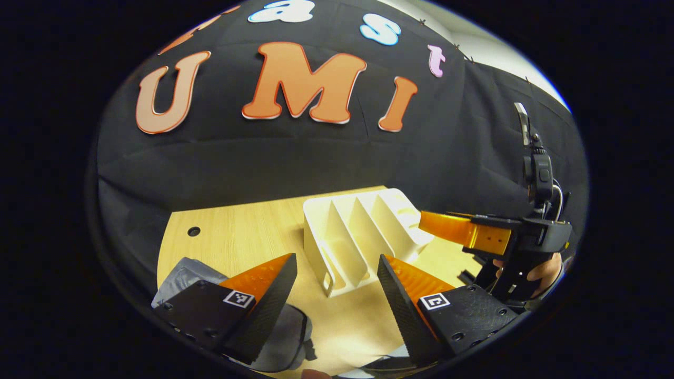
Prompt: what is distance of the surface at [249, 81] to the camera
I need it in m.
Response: Around 0.347 m.

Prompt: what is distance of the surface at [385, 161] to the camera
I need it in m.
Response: Around 0.848 m.

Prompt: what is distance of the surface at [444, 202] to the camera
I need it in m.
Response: Around 0.993 m.

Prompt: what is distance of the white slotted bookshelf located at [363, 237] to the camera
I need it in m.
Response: Around 0.468 m.

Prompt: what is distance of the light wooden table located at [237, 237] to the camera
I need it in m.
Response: Around 0.471 m.

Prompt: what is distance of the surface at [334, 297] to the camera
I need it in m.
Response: Around 0.357 m.

